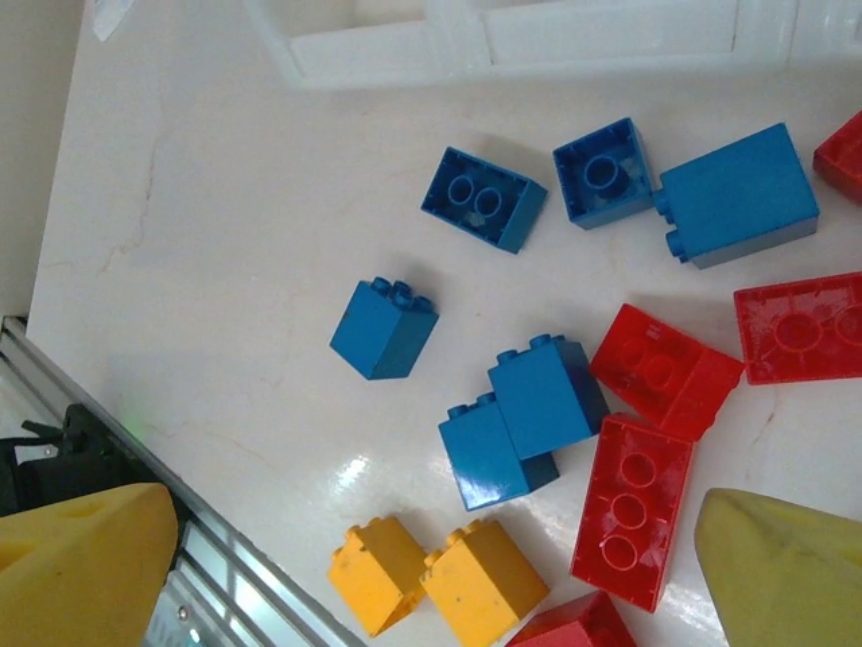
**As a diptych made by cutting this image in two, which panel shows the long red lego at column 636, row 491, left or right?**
Right

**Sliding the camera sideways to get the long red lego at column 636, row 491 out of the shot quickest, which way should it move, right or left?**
Left

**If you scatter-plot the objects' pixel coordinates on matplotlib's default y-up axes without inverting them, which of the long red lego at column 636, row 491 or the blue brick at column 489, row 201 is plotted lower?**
The blue brick

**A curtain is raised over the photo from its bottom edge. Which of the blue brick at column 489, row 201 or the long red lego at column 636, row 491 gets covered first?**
The long red lego

